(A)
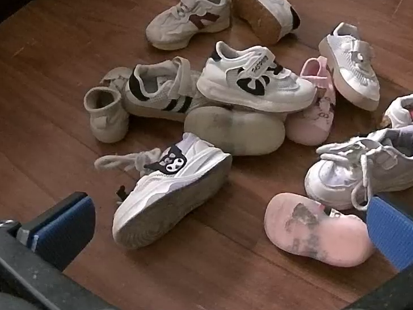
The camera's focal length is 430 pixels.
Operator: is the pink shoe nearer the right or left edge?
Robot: Right.
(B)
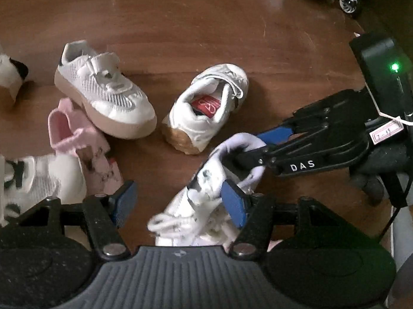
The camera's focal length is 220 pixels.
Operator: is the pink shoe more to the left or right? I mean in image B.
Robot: Left.
